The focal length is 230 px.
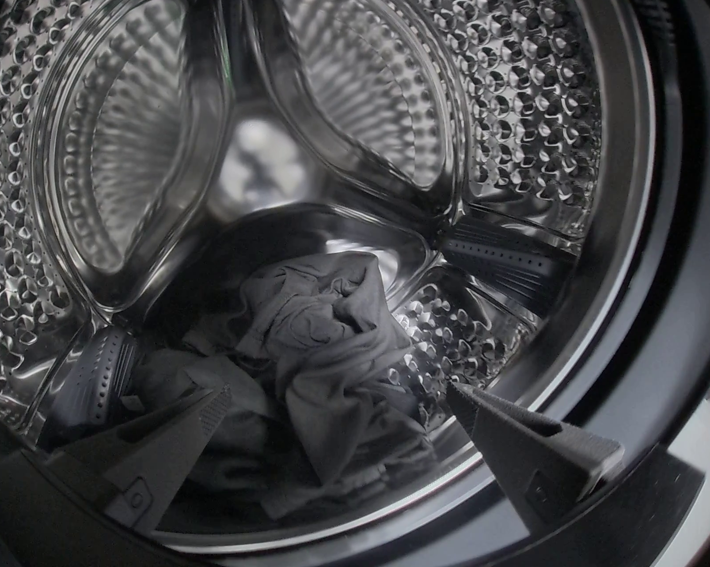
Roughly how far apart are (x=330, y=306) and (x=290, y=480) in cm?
12.0

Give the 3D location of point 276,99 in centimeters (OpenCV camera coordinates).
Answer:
(-6.1, -15.0, 14.6)

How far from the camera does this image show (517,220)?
218 mm

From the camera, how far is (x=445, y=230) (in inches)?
11.98

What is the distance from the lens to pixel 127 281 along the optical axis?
0.560 ft

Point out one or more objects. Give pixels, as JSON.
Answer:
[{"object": "steel drum", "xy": [16, 198]}]

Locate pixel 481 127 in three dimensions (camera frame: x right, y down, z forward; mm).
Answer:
(156, -184, 223)

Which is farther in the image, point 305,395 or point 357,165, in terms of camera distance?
point 357,165

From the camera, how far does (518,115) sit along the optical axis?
0.572 ft

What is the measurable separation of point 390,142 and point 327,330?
0.213m

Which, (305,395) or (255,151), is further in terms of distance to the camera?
(255,151)

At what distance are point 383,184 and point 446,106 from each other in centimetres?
15.6

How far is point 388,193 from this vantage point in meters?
0.248

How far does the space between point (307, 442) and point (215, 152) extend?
0.704ft

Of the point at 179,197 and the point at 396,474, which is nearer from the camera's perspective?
the point at 396,474

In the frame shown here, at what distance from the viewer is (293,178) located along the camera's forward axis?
0.185 m

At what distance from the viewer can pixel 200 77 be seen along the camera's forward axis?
116 millimetres

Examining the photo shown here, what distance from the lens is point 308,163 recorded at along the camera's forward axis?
0.184 metres
